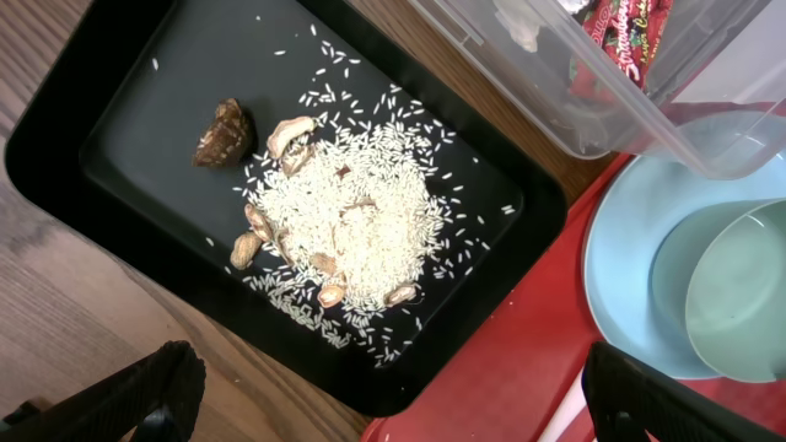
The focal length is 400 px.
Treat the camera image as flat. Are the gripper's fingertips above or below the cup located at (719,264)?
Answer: Below
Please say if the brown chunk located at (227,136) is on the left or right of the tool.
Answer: left
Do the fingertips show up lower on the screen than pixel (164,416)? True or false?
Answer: False
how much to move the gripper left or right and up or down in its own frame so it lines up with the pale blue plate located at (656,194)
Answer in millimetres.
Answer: right by 179, then down by 29
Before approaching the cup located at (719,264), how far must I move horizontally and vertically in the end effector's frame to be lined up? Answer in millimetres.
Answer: right by 234, then down by 79
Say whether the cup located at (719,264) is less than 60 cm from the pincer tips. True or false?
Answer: True
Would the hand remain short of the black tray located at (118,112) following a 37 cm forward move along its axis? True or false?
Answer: False
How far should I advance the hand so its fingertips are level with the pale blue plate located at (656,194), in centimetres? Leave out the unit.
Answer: 18.0
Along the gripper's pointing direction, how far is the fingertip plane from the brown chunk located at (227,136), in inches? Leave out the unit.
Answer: 6.0
